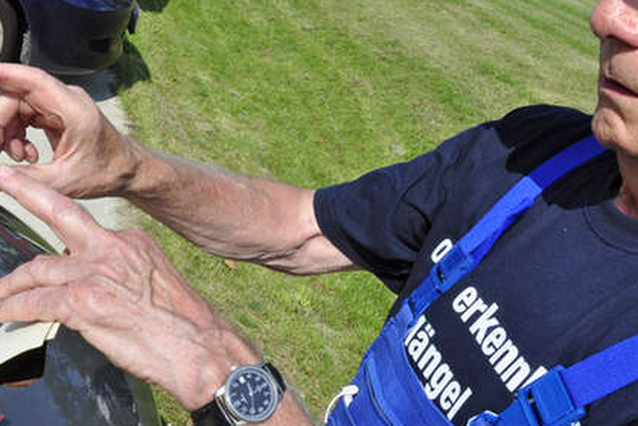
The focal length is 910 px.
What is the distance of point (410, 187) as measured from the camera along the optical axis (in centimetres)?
203

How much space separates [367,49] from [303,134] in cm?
237

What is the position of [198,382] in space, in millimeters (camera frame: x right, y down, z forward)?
(-184, 258, 1404)

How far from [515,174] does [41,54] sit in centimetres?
408

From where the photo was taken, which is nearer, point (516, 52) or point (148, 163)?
point (148, 163)

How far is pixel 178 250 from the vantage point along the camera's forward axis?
4.43 metres

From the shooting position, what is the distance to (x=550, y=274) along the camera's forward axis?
1.62 metres

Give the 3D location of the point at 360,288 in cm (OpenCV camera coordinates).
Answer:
(21, 39, 480)

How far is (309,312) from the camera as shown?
4423 millimetres

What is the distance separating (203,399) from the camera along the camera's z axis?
1.40m

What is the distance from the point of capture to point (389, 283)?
2.18 m

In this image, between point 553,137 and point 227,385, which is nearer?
point 227,385

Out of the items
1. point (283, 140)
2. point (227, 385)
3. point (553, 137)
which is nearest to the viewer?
point (227, 385)

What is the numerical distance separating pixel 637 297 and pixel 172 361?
2.49 ft

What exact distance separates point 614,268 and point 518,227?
8.4 inches

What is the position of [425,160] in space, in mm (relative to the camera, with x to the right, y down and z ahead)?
(240, -120, 2058)

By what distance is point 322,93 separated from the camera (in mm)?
7279

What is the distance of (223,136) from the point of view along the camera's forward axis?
600 centimetres

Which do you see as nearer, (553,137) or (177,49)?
(553,137)

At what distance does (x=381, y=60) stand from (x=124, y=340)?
23.6ft

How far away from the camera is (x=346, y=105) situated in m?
7.18

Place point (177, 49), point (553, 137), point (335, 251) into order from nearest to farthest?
point (553, 137)
point (335, 251)
point (177, 49)

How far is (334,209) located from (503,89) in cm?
674
